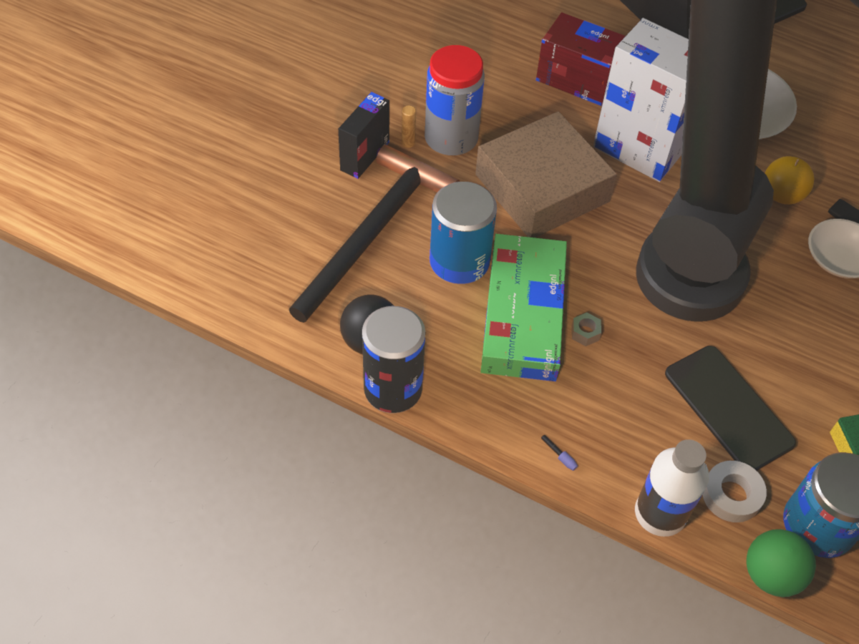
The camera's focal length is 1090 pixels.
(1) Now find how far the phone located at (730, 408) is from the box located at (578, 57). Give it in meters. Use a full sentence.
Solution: The box located at (578, 57) and the phone located at (730, 408) sit about 0.52 m from each other.
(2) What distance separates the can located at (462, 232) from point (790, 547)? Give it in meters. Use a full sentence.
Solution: Measured in 3D, the distance from the can located at (462, 232) to point (790, 547) is 0.48 m.
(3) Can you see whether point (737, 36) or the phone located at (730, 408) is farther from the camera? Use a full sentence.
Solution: Given point (737, 36) and the phone located at (730, 408), the farther one from the lens is the phone located at (730, 408).
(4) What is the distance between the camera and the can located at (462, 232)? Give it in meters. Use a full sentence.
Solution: From the viewpoint of this photo, the can located at (462, 232) is 1.23 m away.
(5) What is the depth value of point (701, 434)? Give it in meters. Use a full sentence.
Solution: Seen from the camera, point (701, 434) lies at a depth of 1.22 m.
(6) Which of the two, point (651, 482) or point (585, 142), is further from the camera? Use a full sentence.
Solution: Between point (651, 482) and point (585, 142), the greater distance from the camera belongs to point (585, 142).
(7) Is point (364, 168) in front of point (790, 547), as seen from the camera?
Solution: Nope.
